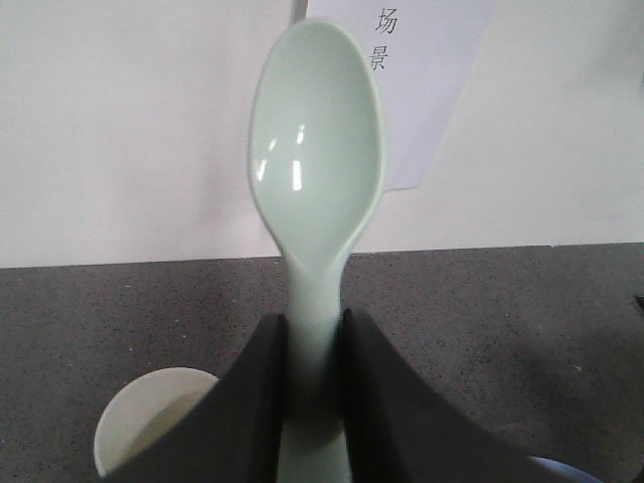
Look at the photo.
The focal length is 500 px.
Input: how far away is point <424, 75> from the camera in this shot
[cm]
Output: Close to 47.6 centimeters.
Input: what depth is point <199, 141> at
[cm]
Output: It's about 49.4 centimeters away.
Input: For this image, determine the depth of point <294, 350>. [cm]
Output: Depth: 11.0 centimeters.
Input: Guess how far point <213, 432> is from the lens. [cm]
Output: It's roughly 7.1 centimeters from the lens.
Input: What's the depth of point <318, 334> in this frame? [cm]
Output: Roughly 11.0 centimeters from the viewpoint.
